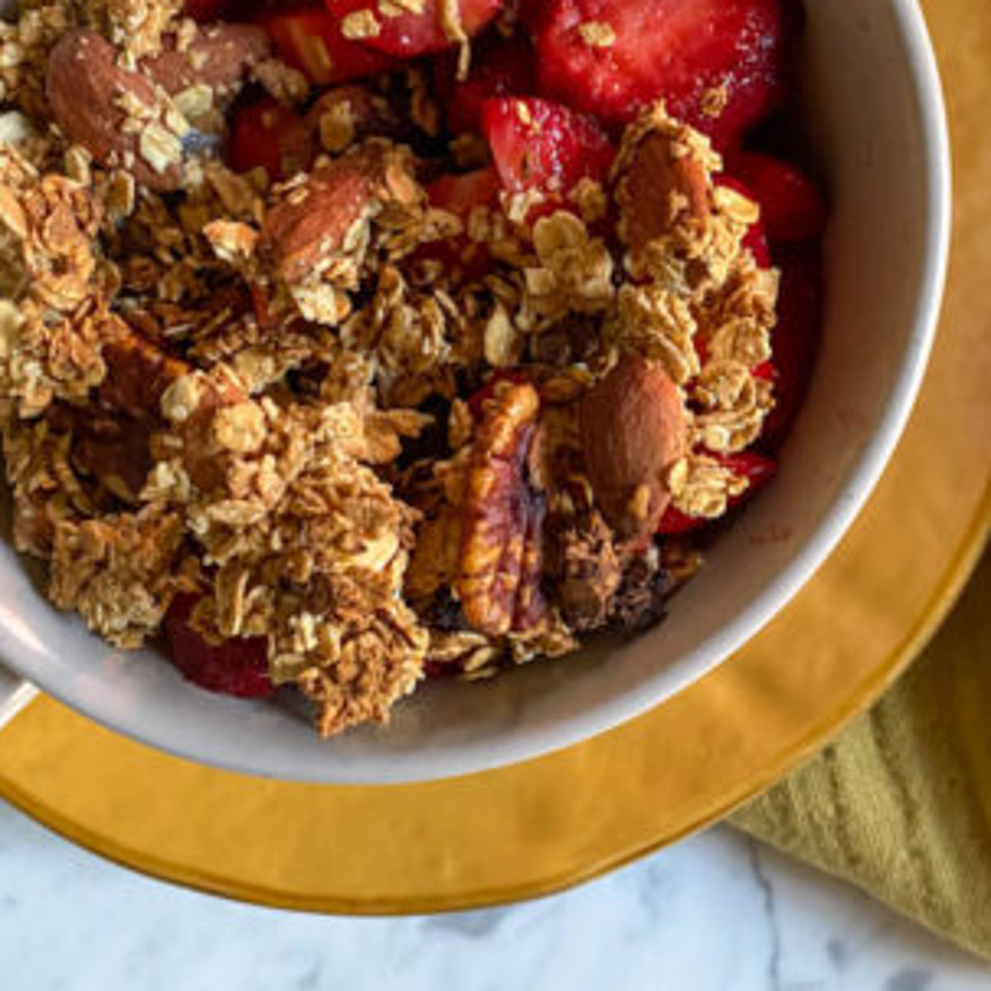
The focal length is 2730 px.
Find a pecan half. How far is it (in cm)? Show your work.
Position in the image: (502, 518)
Endpoints: (498, 632), (508, 381)
Apparent size = √((508 − 498)² + (632 − 381)²) = 251 px
Actual size ≈ 3.0 cm
Depth = focal length × actual size ÷ apparent size = 2730 × 3.0 ÷ 251 = 32.6 cm
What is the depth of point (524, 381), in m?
0.330
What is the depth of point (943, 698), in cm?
40.9
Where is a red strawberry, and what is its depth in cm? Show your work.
Position in the image: (668, 14)
Endpoints: (544, 17), (793, 14)
Apparent size = √((793 − 544)² + (17 − 14)²) = 249 px
Actual size ≈ 3.1 cm
Depth = focal length × actual size ÷ apparent size = 2730 × 3.1 ÷ 249 = 34.0 cm
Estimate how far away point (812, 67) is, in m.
0.354
